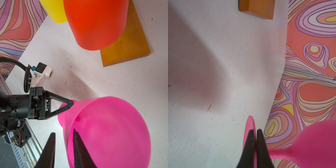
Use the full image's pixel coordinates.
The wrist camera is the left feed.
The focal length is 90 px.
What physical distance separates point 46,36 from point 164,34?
427 millimetres

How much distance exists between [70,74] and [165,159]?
320mm

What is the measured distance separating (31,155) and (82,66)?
1.241 ft

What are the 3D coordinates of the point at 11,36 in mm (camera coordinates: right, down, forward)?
(-387, -241, 428)

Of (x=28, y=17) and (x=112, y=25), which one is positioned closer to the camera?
(x=112, y=25)

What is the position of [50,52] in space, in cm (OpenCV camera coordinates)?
(-15.5, -13.5, 41.1)

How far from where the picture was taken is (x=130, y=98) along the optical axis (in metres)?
0.302

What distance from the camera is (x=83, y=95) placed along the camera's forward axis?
0.335 m

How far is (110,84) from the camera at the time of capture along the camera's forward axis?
32.2 cm

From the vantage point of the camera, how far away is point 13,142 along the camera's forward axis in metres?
0.345

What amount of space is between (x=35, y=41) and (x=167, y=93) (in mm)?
542

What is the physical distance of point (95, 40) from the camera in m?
0.146

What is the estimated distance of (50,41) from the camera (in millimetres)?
427

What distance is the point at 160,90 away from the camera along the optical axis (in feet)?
0.958

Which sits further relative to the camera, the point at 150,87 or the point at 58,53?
the point at 58,53

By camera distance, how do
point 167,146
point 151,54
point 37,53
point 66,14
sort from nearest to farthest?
1. point 66,14
2. point 167,146
3. point 151,54
4. point 37,53

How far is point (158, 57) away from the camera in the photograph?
0.309 meters
